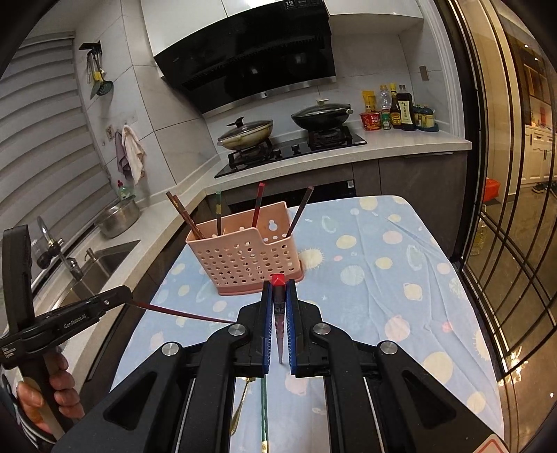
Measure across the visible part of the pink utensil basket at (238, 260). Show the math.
Physical span ≈ 15.8 cm
Edge pixels: (233, 214), (254, 292)
Apparent span = √((254 − 233)² + (292 − 214)²) = 81 px
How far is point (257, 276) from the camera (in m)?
0.400
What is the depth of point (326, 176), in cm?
88.0
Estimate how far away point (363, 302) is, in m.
0.329
